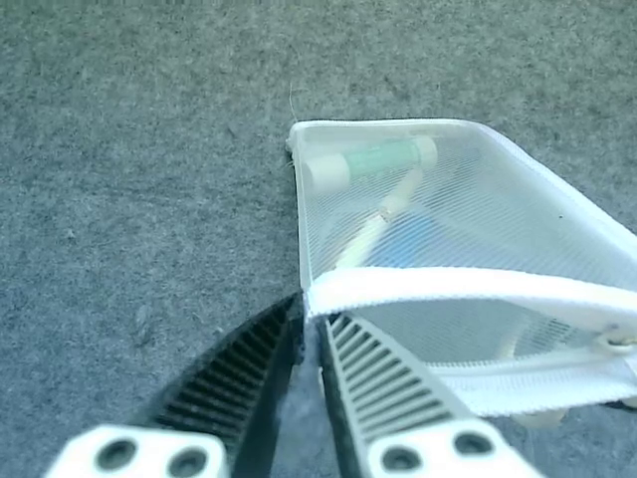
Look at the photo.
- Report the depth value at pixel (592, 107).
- ~0.303 meters
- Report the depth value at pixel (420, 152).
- ~0.286 meters
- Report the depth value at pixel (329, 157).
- ~0.296 meters
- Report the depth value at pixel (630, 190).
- ~0.295 meters
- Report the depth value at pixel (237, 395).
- ~0.093 meters
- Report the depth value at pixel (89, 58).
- ~0.315 meters
